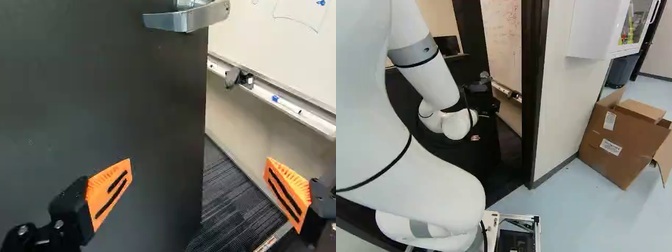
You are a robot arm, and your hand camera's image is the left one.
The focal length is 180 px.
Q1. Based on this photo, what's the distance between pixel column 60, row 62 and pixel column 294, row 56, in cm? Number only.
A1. 66.6

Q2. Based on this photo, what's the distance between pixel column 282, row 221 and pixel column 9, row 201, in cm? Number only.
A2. 118.2

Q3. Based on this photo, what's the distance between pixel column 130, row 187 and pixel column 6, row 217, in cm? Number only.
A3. 18.5

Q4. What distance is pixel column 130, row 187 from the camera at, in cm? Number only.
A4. 36.3

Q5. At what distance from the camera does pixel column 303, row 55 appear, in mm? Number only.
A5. 514

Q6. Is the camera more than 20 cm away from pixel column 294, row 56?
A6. yep

